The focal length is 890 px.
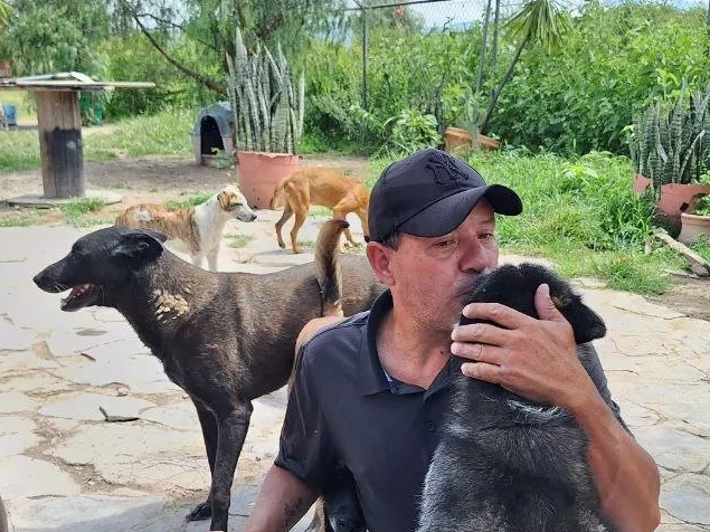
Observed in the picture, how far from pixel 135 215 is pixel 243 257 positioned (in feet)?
4.81

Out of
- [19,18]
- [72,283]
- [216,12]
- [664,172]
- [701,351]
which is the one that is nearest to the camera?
[72,283]

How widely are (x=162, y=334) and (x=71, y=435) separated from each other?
138 centimetres

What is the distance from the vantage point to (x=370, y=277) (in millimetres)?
4476

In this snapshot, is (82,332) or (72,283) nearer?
(72,283)

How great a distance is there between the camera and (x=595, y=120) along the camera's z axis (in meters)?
14.8

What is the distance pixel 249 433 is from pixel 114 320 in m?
2.48

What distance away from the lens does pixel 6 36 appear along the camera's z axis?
23176 millimetres

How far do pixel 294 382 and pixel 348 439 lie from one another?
0.28m

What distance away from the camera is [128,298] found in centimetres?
401

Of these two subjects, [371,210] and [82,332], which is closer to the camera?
[371,210]

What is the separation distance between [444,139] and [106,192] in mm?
6120

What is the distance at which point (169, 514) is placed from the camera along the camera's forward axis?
4.11 metres

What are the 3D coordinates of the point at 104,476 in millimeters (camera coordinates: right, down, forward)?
(-1290, 1084, 4471)

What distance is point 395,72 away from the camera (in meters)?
18.7

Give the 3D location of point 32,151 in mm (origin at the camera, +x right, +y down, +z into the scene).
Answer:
(-6247, -2216, 17103)

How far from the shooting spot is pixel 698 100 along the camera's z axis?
11467 mm

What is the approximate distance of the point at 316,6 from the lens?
1818 centimetres

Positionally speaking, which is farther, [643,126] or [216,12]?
[216,12]

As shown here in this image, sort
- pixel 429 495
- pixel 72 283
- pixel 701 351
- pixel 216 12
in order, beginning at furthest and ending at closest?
pixel 216 12 → pixel 701 351 → pixel 72 283 → pixel 429 495

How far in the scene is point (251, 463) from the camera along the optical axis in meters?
4.68

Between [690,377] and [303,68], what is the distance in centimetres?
1361

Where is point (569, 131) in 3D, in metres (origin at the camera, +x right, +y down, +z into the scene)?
(3.60, -2.26, 15.31)
